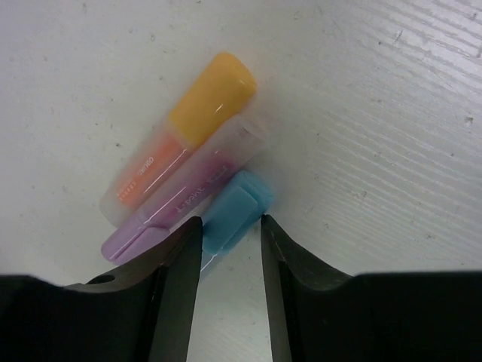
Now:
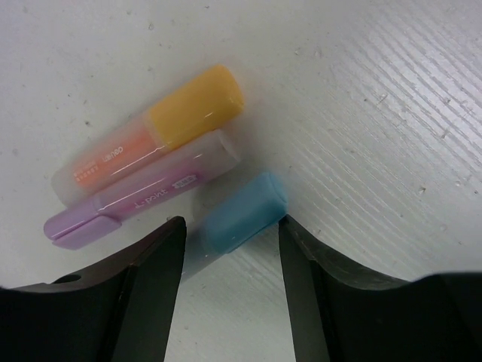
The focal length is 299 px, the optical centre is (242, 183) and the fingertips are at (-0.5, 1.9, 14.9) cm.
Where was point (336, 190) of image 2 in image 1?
[372, 146]
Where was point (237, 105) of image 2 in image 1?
[250, 86]
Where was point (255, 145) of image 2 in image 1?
[277, 121]
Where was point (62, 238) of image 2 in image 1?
[120, 257]
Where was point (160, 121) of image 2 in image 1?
[180, 123]
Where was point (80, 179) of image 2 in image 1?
[123, 197]
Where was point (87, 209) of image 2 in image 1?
[135, 224]
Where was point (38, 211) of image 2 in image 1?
[93, 237]
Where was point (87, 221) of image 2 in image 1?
[138, 235]
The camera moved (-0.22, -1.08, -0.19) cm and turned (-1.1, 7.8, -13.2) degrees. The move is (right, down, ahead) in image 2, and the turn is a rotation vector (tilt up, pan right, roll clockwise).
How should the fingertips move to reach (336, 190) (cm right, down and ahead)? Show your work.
In image 1: (372, 146)
Lens distortion: small
With the camera's turn undone = (372, 146) rotated by (1.1, -7.8, 13.2) degrees = (332, 167)
Parallax in y = 167 - 190 = -23 px
Pixels from centre = 167 - 183 = -16 px
Depth = (focal length × move down - pixels from centre × move ahead) / parallax = (299 × (-1.08) - (-16) × (-0.19)) / (-23) = (-322.92 - 3.04) / (-23) = -325.96 / (-23) = 14.2 cm
Right of the camera = (x - centre x) × depth / focal length = (336 - 242) × 14.2 / 299 = 4.5 cm
Down from the camera = (y - centre y) × depth / focal length = (190 - 183) × 14.2 / 299 = 0.3 cm
From the fingertips = (right, down, depth) - fingertips = (4.5, 0.3, 14.2) - (-0.5, 1.9, 14.9) = (5.0, -1.6, -0.7) cm
Between the fingers? no
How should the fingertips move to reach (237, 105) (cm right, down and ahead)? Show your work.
In image 1: (250, 86)
Lens distortion: small
With the camera's turn undone = (250, 86) rotated by (1.1, -7.8, 13.2) degrees = (232, 79)
Parallax in y = 79 - 105 = -26 px
Pixels from centre = 79 - 183 = -104 px
Depth = (focal length × move down - pixels from centre × move ahead) / parallax = (299 × (-1.08) - (-104) × (-0.19)) / (-26) = (-322.92 - 19.76) / (-26) = -342.68 / (-26) = 13.2 cm
Right of the camera = (x - centre x) × depth / focal length = (237 - 242) × 13.2 / 299 = -0.2 cm
Down from the camera = (y - centre y) × depth / focal length = (105 - 183) × 13.2 / 299 = -3.4 cm
From the fingertips = (right, down, depth) - fingertips = (-0.2, -3.4, 13.2) - (-0.5, 1.9, 14.9) = (0.3, -5.3, -1.7) cm
Between the fingers? no
